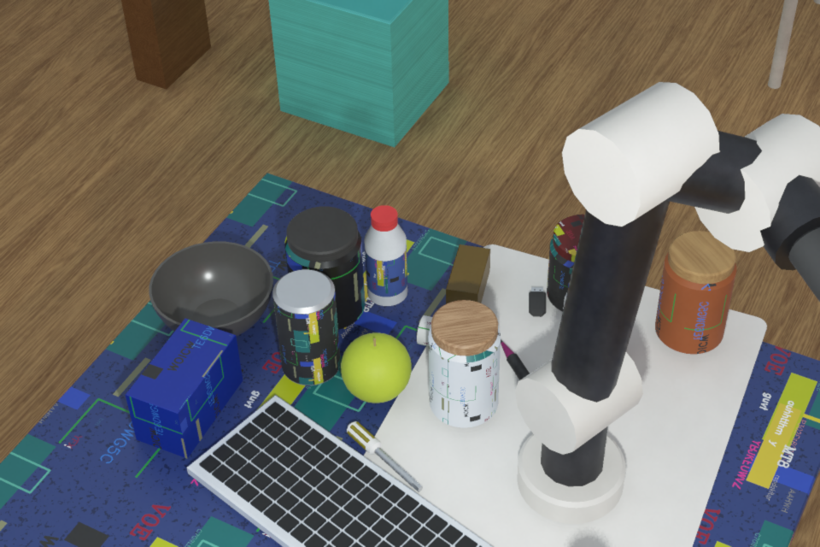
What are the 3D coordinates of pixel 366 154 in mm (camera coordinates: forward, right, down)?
(3014, -94, -259)

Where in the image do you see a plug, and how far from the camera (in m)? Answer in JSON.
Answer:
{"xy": [537, 302], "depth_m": 1.606}

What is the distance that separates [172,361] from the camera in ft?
4.807

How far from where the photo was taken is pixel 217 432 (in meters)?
1.491

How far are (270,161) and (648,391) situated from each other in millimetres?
1628

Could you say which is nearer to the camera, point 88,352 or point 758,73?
point 88,352

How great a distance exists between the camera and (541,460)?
1399mm

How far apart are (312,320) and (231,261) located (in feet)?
0.694

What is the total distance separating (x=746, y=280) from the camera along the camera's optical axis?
2.712 metres

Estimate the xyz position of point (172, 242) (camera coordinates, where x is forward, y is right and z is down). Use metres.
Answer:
(2.825, -0.482, -0.063)

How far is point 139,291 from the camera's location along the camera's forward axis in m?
2.724

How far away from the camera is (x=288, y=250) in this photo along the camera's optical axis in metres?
1.536

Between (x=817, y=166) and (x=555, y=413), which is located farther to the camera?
(x=555, y=413)

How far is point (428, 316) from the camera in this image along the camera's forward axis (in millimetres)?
1565

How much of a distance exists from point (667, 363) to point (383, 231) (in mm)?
350

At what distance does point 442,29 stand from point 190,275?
5.114 ft

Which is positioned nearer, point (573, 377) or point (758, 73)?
point (573, 377)

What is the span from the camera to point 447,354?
141.2 cm

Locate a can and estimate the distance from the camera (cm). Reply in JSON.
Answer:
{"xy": [307, 326], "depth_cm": 146.6}
